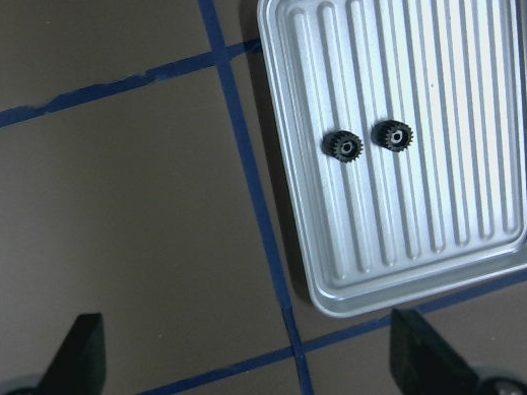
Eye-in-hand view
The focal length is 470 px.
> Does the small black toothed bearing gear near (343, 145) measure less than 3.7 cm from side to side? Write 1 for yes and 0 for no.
1
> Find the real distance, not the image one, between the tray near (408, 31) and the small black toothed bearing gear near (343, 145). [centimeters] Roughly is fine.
approx. 9 cm
